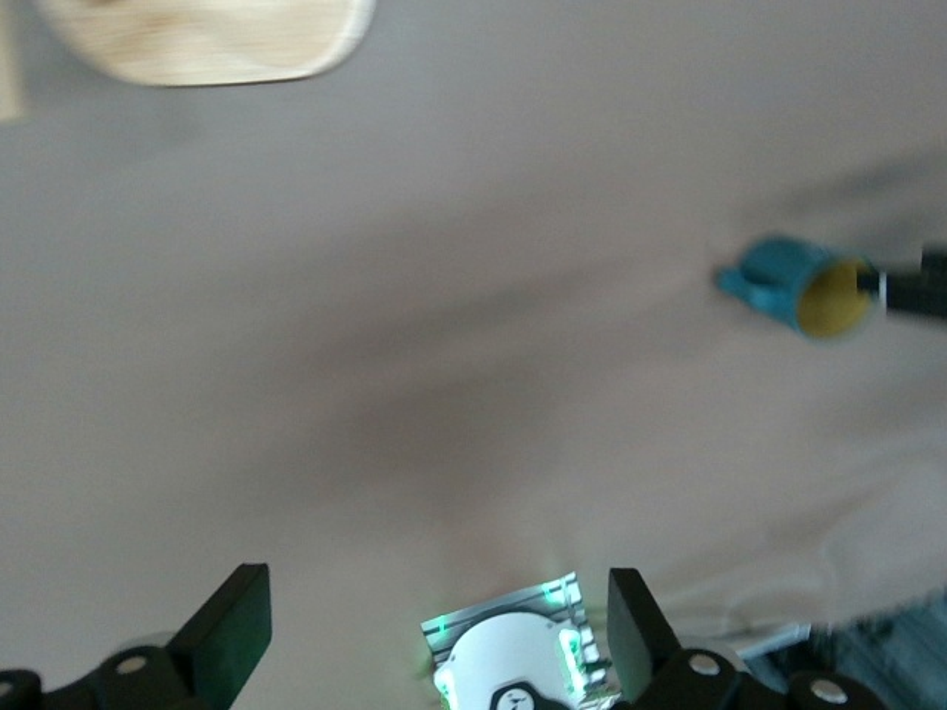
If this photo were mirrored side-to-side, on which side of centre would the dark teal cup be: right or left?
Left

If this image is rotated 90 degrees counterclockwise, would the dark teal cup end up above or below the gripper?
Above

